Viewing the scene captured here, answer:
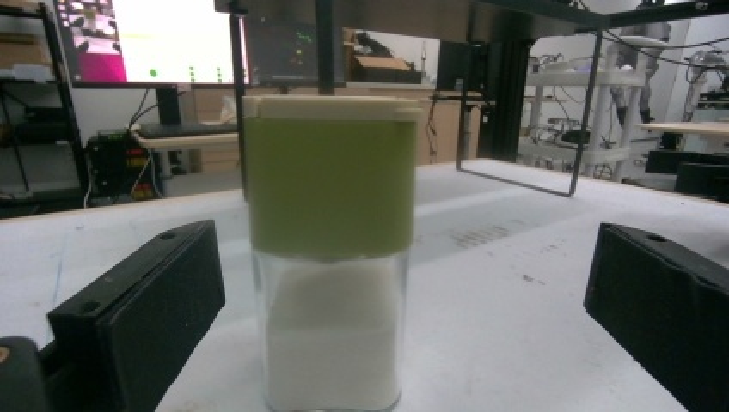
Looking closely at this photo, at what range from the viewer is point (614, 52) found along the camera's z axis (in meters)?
1.490

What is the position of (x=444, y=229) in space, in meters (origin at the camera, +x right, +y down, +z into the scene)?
(0.077, 0.022, 0.363)

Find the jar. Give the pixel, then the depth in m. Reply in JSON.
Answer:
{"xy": [332, 249], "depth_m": 0.127}

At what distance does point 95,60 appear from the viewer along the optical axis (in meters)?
1.229

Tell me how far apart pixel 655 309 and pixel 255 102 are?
112 mm

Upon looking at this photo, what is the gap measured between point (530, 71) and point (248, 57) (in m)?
1.336

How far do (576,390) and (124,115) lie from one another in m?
3.091

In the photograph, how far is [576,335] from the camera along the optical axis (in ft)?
0.694

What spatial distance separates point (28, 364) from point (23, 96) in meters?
3.127

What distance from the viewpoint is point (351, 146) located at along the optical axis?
0.117 metres

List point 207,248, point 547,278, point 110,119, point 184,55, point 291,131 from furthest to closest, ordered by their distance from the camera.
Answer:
1. point 110,119
2. point 184,55
3. point 547,278
4. point 291,131
5. point 207,248

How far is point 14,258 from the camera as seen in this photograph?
28.4 cm

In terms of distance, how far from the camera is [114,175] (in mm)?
2336

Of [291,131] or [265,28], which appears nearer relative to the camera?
[291,131]

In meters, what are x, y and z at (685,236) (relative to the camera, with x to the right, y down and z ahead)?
(0.314, 0.029, 0.363)

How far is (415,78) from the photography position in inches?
124.65

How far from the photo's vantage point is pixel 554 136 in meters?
1.842

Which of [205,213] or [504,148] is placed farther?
[504,148]
